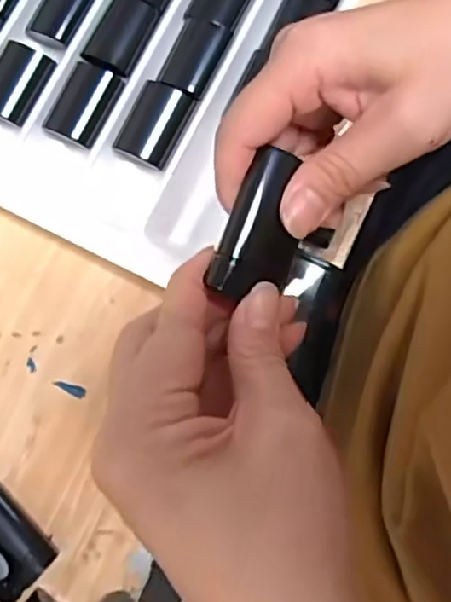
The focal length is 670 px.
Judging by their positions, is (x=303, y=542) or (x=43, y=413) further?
(x=43, y=413)

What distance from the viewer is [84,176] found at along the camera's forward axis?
389 mm

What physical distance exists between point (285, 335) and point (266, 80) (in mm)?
99

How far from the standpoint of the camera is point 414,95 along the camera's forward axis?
0.762ft

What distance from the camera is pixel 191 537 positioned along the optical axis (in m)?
0.209

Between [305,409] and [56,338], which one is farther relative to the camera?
[56,338]

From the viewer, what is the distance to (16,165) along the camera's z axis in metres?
0.393

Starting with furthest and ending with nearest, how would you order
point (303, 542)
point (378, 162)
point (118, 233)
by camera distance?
point (118, 233)
point (378, 162)
point (303, 542)

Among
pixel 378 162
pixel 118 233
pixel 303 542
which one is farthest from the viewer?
pixel 118 233

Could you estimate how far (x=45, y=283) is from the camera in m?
0.395

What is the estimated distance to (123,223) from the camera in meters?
0.383

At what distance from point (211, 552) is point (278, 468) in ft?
0.096

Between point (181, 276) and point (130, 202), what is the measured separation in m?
0.147

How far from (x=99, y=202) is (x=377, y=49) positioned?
0.205 metres

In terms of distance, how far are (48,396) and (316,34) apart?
0.253 metres

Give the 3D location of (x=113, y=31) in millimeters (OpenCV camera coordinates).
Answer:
(-69, -166, 390)

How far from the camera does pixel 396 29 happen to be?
0.757ft

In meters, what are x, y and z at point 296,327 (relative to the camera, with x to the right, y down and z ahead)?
(0.028, 0.008, 0.274)

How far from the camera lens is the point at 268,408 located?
0.732 ft

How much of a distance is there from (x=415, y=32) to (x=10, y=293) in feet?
0.887

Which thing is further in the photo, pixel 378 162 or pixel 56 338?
pixel 56 338

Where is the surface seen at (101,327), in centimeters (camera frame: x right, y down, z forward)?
(-7.1, 1.3, 39.2)

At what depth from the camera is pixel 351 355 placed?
0.402 metres
